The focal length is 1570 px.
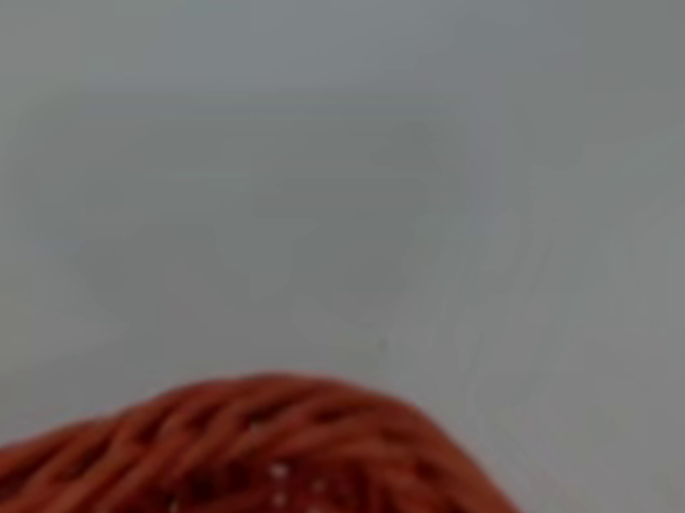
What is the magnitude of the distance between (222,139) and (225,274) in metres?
0.035

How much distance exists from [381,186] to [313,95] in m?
0.029

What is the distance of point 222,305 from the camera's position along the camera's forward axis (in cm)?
33.2

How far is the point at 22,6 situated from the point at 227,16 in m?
0.049

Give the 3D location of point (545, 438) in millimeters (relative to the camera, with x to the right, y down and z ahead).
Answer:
(41, 37, 323)

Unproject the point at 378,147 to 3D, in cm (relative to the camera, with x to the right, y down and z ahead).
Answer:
(0.8, -2.5, 35.6)

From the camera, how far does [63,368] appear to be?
324mm

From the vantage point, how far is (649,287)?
1.126ft

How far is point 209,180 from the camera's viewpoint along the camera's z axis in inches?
13.67

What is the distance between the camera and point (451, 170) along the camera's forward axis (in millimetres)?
354

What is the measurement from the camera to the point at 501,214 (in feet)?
1.146

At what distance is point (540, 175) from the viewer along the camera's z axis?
0.356 meters

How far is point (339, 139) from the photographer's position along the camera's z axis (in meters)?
0.356

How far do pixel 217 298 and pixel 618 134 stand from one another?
0.334 feet

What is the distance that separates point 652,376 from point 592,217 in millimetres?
40

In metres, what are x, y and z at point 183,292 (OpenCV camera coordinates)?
(-0.034, 0.008, 0.333)

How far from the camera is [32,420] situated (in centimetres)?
31.8
